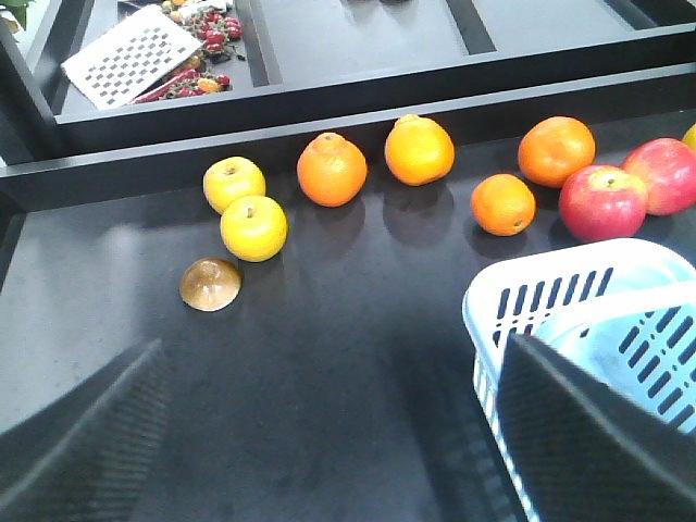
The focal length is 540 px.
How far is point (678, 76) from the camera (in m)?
0.77
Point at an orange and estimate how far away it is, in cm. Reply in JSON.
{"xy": [419, 147], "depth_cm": 68.8}
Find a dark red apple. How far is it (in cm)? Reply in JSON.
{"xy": [603, 203], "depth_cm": 60.6}
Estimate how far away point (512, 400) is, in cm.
10.2
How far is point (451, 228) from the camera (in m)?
0.69
